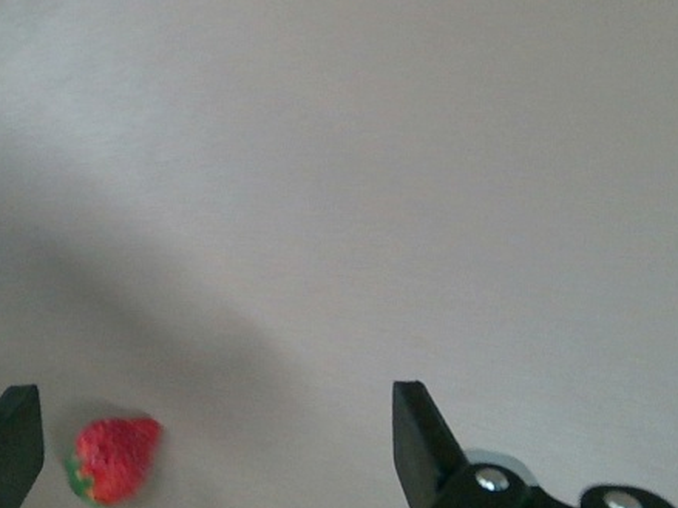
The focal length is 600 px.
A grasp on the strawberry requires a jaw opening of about 3.1 centimeters.
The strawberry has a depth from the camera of 23.3 centimeters.
